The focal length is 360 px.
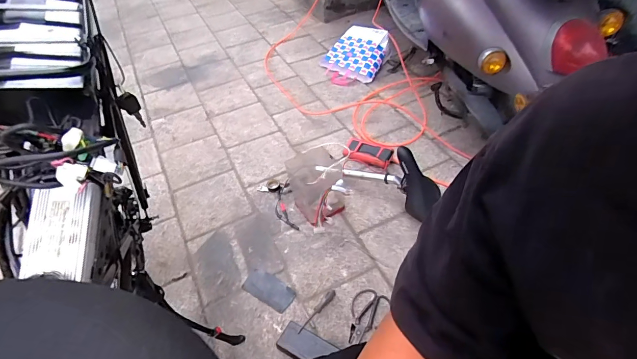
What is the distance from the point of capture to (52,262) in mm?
401

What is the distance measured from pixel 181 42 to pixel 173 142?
3.003 feet

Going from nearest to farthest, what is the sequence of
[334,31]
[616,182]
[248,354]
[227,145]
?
1. [616,182]
2. [248,354]
3. [227,145]
4. [334,31]

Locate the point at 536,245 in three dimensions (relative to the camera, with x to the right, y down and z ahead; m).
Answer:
(0.140, 0.042, 0.230)

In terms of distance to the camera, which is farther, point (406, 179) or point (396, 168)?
point (396, 168)

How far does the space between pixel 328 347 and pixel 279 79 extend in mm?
1328

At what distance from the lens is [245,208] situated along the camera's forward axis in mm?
1283

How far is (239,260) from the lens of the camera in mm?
1121

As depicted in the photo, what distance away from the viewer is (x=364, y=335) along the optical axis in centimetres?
93.0

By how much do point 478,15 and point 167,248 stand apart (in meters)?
1.183

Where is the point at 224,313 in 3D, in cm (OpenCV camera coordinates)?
(-26.9, 38.4, 102.3)

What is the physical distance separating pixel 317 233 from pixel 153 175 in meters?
0.711

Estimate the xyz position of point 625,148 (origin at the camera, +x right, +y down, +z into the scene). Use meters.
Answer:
(0.175, -0.018, 0.204)

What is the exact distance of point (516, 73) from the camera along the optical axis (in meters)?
0.952

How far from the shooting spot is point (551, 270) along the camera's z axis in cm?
22.3

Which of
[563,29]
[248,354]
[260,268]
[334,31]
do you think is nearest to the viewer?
[563,29]

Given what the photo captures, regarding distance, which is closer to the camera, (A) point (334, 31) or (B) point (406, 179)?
(B) point (406, 179)

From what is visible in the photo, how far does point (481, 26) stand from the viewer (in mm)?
997

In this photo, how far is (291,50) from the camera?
2.032 meters

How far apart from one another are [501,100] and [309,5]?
1.611m

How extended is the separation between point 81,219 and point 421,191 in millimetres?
914

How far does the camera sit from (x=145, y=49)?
6.879 feet

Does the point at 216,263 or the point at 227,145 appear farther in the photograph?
the point at 227,145
